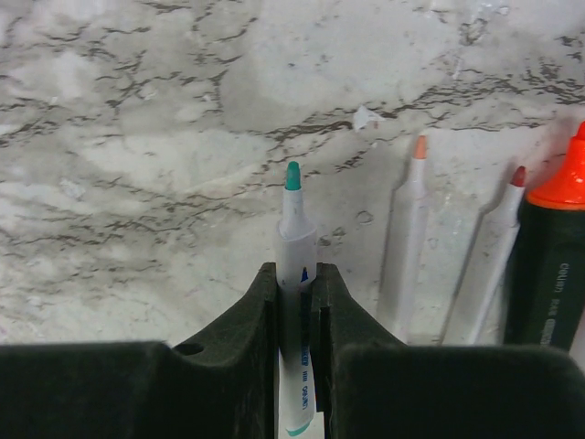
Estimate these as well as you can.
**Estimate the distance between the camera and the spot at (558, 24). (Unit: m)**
0.115 m

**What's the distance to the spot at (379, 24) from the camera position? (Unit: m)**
0.125 m

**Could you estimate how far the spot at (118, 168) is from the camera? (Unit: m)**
0.163 m

